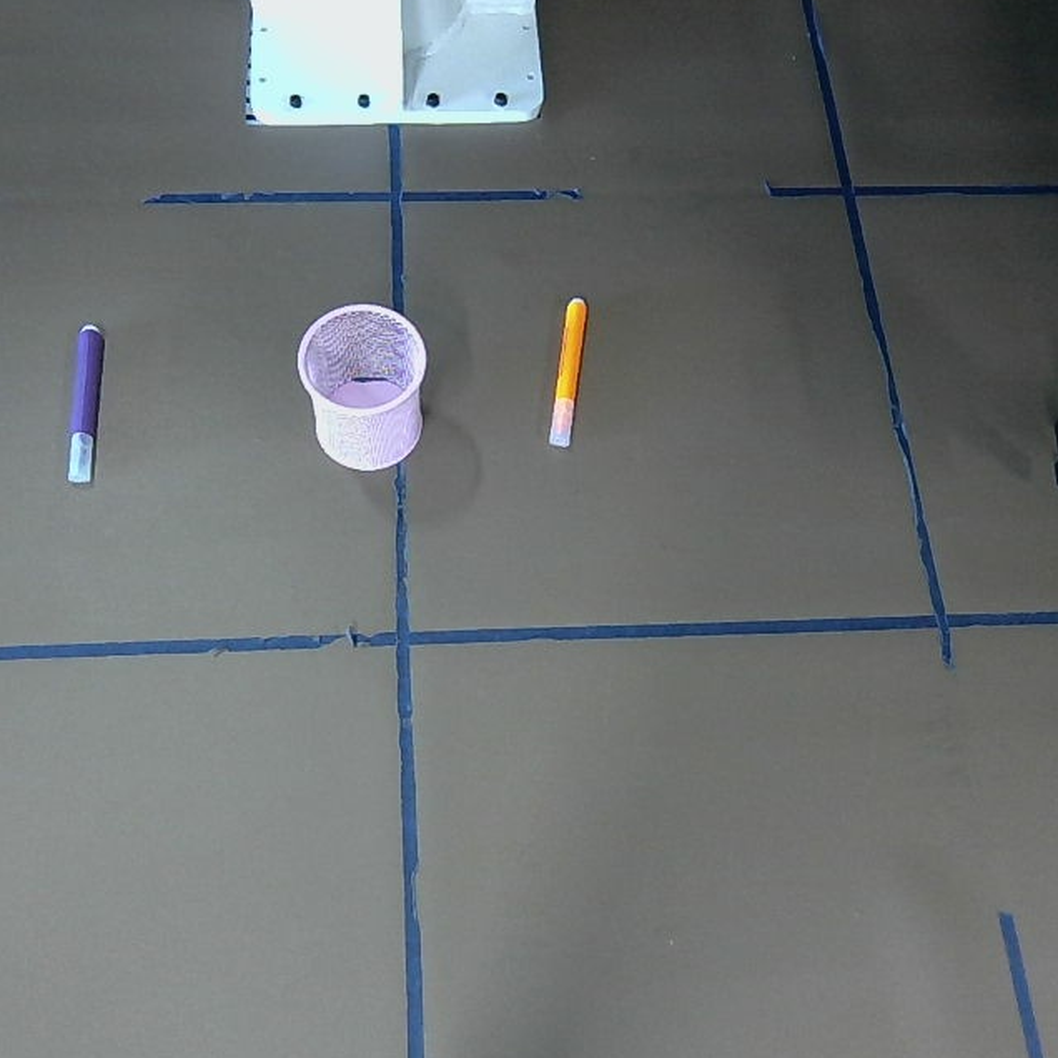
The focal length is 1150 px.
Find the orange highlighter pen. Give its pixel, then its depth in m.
(574, 320), 0.945 m
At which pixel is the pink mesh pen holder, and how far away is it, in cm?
(361, 365), 91.1 cm
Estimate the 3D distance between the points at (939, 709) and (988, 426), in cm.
24.5
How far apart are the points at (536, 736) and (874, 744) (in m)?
0.241
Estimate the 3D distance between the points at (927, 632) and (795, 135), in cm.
47.8
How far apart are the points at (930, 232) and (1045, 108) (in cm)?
19.6
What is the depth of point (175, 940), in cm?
74.9
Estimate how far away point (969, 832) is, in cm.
79.7
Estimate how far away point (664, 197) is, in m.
1.012
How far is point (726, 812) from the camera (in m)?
0.793
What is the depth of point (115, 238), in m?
0.965
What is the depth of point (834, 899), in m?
0.775
